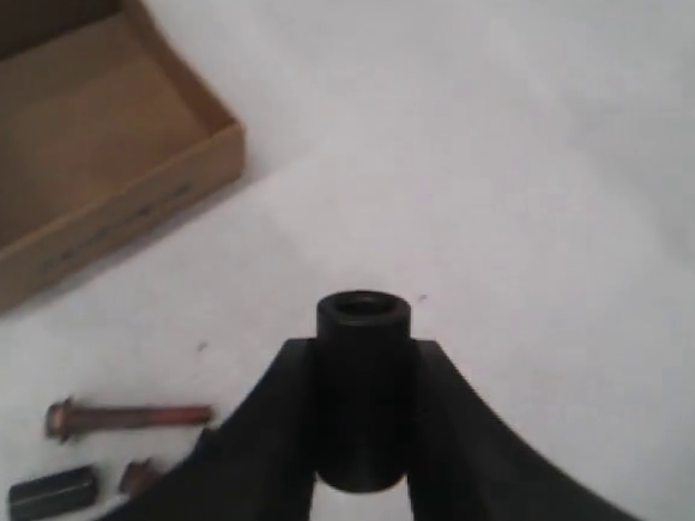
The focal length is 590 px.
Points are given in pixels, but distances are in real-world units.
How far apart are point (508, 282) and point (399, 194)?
0.283ft

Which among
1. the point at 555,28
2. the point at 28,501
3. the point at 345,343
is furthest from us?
the point at 555,28

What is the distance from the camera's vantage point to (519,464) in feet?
0.25

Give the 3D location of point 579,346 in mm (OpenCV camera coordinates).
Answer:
(137, 51, 354)

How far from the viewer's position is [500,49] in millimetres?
423

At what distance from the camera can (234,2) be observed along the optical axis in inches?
15.97

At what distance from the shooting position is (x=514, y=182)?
387 millimetres

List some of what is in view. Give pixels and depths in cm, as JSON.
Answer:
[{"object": "white-covered tabletop", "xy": [548, 145], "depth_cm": 40.1}, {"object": "short black cylindrical sleeve", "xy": [361, 415], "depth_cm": 10.1}]

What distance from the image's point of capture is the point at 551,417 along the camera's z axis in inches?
13.25

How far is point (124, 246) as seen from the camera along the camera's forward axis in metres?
0.34

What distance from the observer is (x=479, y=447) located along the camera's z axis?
79mm

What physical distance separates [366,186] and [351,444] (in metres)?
0.28

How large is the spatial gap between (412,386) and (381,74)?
33.6 cm

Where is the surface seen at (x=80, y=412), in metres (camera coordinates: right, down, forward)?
(-0.123, 0.070, 0.282)

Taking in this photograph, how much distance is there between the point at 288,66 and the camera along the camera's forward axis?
1.293ft

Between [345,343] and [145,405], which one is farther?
[145,405]

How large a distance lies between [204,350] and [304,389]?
0.24 metres
